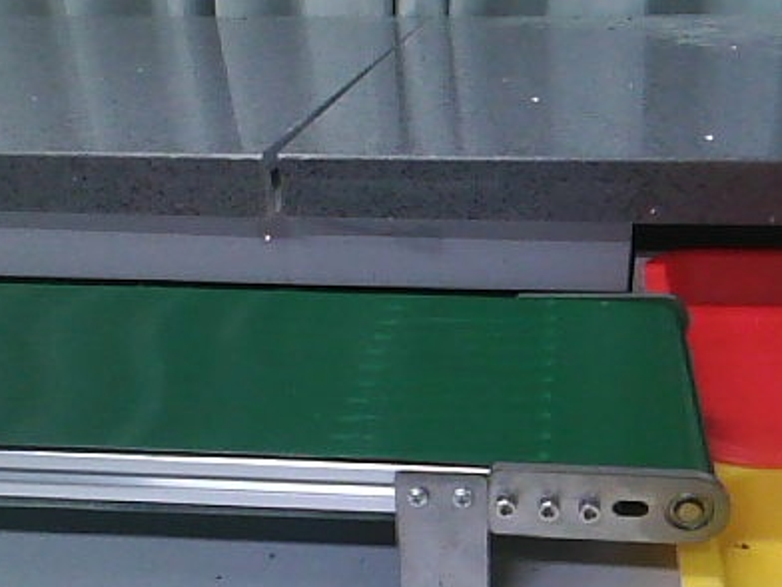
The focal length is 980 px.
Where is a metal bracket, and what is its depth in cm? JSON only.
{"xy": [443, 532], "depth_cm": 35.0}
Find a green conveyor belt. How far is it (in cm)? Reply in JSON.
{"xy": [276, 372], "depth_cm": 40.4}
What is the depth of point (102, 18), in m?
1.172
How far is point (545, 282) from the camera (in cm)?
63.9
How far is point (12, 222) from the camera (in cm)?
65.2
